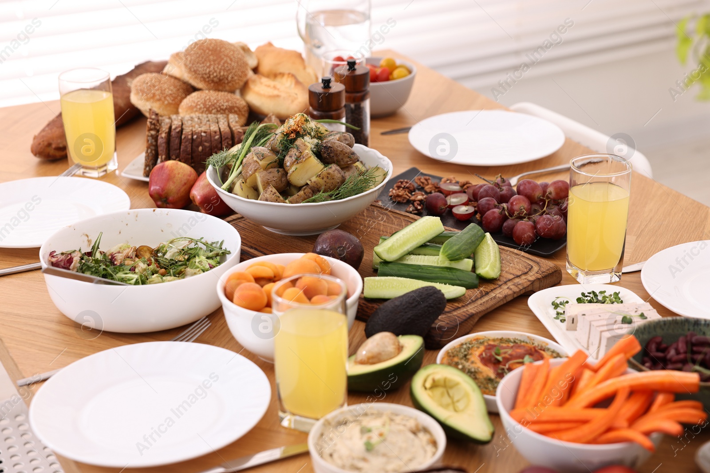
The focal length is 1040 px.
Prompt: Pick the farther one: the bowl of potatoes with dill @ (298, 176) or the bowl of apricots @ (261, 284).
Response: bowl of potatoes with dill

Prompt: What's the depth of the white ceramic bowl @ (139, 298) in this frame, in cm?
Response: 110.0

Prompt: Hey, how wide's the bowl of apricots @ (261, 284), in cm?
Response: 14.1

